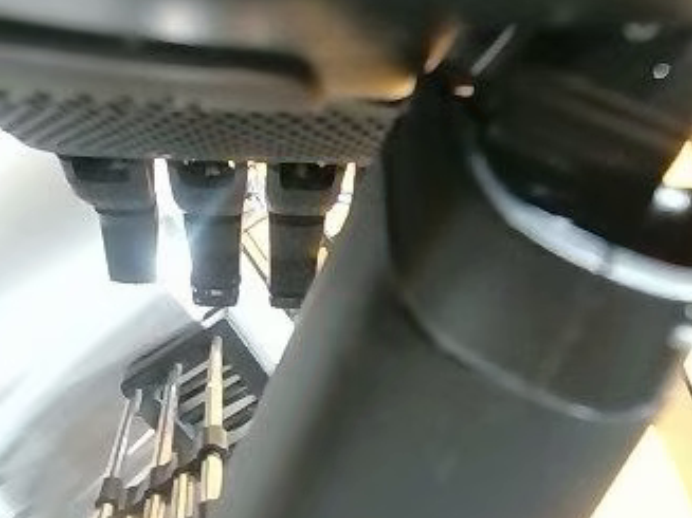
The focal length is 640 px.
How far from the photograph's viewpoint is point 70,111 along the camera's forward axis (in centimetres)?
7.3

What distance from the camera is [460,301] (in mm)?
51

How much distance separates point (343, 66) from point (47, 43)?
0.086ft

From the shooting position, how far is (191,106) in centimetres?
7.3

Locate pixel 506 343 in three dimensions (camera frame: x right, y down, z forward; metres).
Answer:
(0.012, 0.007, 0.050)

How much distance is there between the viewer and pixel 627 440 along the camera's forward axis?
0.054 metres

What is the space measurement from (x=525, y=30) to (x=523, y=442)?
33 millimetres

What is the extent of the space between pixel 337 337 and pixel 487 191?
1.7 cm

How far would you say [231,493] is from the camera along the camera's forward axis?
0.216ft

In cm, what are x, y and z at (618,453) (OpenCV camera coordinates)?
(2.3, 1.7, 5.5)

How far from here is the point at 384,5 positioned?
0.175 feet

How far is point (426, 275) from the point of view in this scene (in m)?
0.052

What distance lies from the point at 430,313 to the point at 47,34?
0.040 metres

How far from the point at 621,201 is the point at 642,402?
1.7 centimetres

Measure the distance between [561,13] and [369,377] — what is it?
0.032 meters

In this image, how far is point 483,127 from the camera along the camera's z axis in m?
0.055

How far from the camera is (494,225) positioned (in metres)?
0.051

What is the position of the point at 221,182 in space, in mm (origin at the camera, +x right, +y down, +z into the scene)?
(-26, -15, 135)
